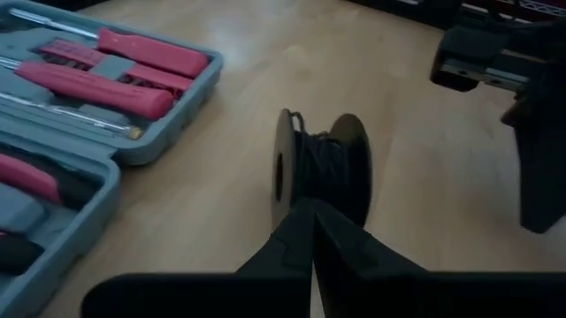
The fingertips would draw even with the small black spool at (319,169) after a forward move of 1.5cm.
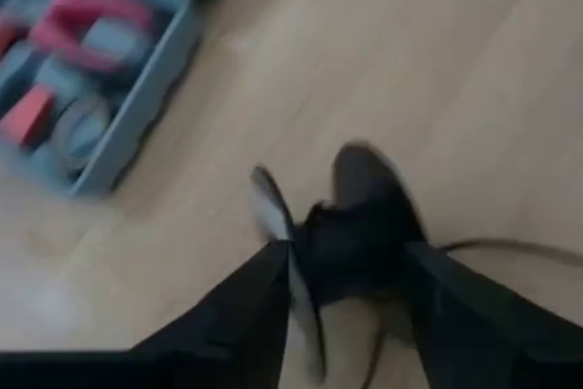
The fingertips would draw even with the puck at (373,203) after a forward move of 2.6cm.
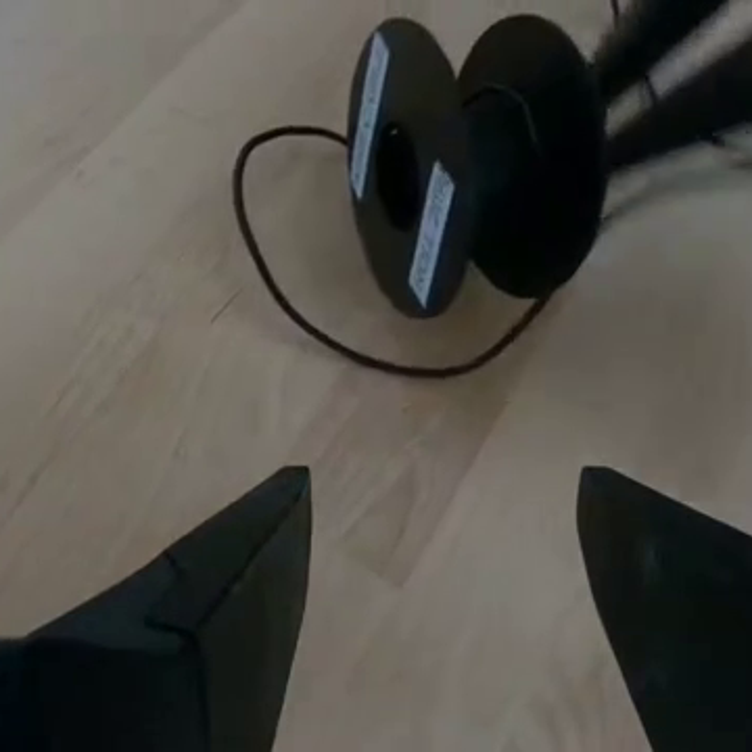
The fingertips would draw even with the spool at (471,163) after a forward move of 4.9cm.
